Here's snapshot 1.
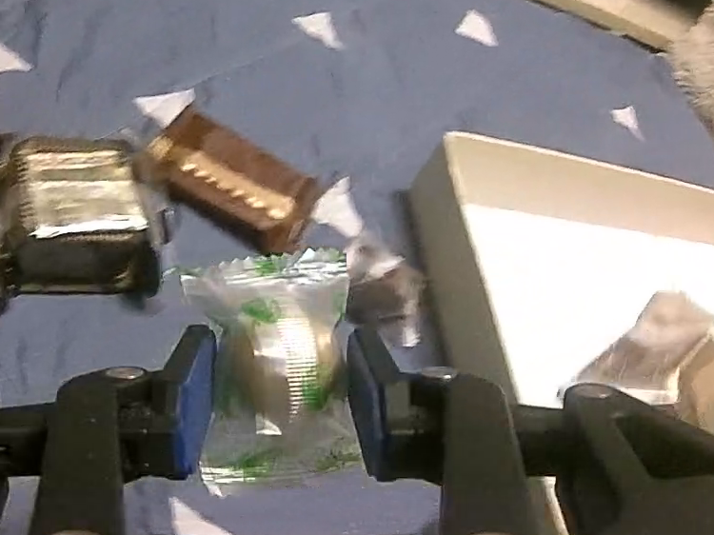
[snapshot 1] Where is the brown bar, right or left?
left
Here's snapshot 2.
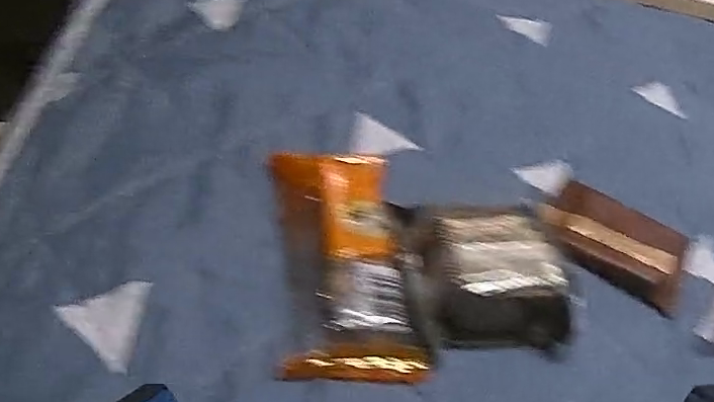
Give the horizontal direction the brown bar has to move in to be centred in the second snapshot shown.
left
